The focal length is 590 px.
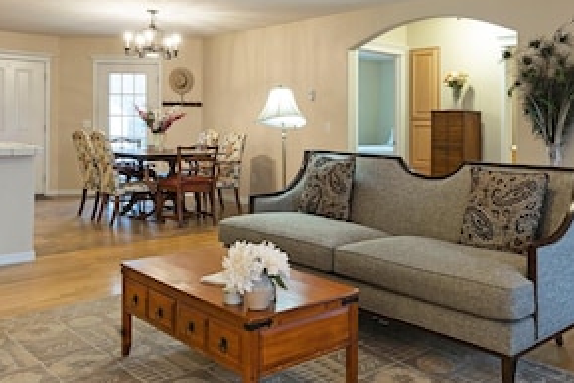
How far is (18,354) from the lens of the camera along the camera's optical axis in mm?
3379

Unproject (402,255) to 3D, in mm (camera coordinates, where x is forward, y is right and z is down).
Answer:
(3184, 630, 331)

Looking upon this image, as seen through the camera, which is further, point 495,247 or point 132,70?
point 132,70

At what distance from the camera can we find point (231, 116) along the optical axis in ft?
29.7

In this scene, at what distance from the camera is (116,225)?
7070 mm

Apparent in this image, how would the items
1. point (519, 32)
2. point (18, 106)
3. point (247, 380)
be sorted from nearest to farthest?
point (247, 380) < point (519, 32) < point (18, 106)

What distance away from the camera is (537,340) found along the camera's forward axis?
275cm

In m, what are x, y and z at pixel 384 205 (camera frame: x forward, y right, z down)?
(4.13, 0.69, 0.09)

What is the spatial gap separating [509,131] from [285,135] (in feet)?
9.55

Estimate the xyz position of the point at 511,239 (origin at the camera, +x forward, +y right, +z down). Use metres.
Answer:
(3.16, 1.23, 0.26)

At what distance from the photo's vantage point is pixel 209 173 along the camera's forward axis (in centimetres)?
743

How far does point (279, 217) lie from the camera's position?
4336 mm

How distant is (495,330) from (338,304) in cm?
72

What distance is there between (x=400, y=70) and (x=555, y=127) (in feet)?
13.5

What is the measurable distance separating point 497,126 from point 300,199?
12.9 ft

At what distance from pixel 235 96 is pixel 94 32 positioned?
7.20 feet

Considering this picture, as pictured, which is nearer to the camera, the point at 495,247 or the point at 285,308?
the point at 285,308

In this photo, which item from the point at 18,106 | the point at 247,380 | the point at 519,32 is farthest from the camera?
the point at 18,106

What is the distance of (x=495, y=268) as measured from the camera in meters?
2.79

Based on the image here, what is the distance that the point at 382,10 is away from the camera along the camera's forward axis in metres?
6.28

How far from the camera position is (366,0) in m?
6.03

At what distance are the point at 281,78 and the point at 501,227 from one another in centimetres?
518

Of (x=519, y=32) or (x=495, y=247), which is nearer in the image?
(x=495, y=247)
